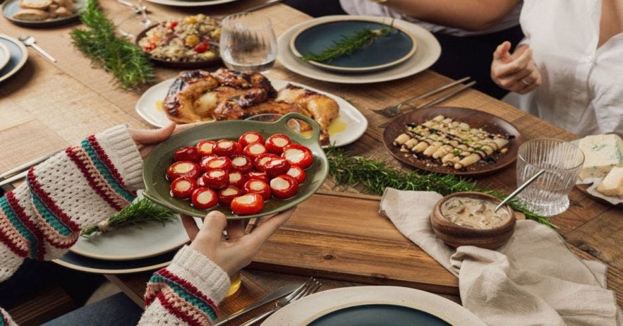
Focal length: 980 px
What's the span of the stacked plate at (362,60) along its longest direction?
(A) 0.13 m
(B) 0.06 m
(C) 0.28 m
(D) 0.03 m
C
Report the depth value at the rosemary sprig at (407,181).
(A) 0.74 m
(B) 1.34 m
B
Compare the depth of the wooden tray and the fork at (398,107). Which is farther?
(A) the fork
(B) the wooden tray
A
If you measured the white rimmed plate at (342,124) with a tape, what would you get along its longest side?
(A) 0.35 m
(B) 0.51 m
A
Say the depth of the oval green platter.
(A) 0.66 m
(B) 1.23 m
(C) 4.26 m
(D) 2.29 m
B
